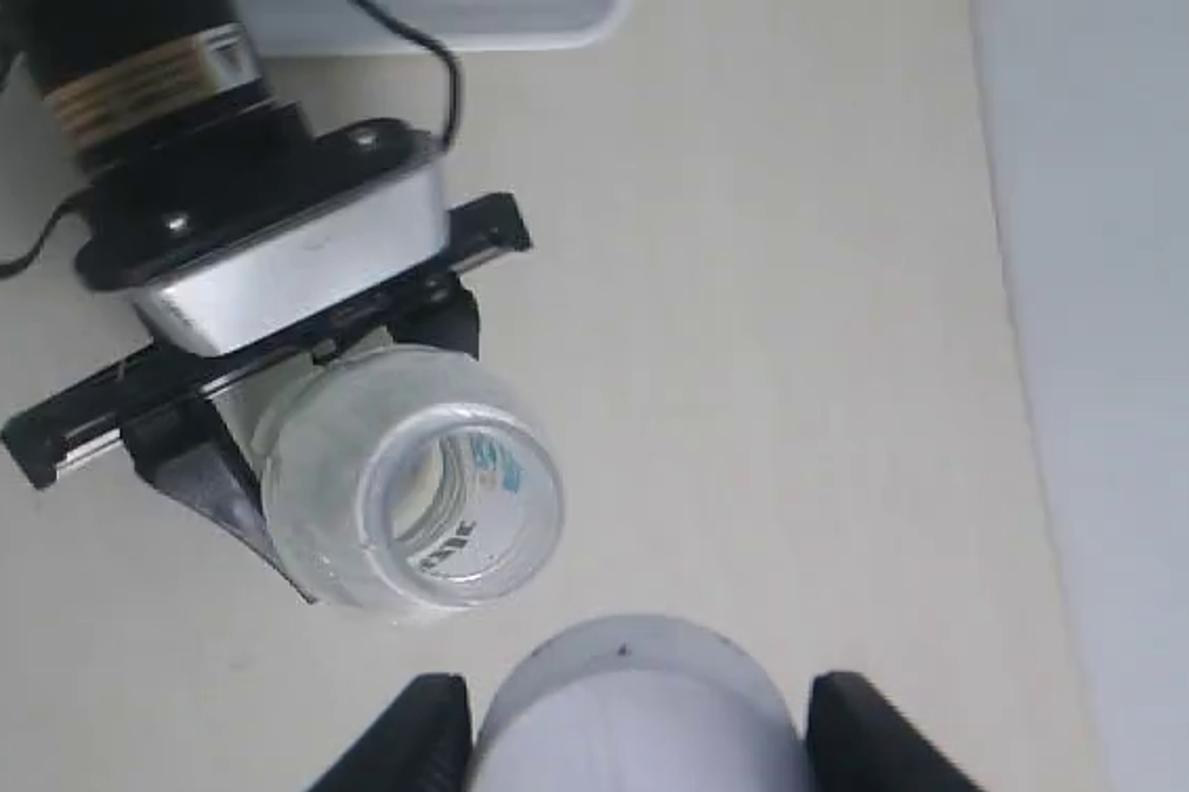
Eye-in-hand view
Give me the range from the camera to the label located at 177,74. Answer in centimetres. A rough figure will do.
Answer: Approximately 27cm.
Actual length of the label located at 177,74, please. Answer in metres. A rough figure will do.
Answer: It measures roughly 0.05m.
